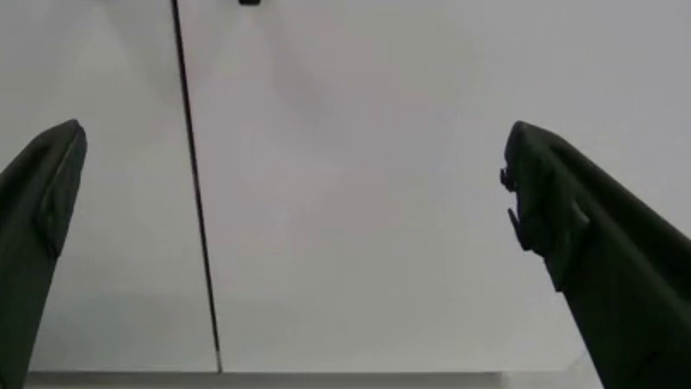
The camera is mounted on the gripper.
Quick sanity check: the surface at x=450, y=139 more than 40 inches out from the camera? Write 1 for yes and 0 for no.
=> 0
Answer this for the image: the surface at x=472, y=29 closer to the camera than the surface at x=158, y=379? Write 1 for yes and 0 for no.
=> 1
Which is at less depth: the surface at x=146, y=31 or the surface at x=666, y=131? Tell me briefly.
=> Going with the surface at x=146, y=31.
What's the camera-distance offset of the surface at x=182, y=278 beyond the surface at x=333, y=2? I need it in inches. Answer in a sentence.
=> It's 7.4 inches deeper.
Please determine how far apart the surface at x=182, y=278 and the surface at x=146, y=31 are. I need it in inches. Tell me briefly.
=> 9.7 inches or so.
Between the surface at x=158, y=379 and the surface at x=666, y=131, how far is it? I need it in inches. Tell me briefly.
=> roughly 22.0 inches
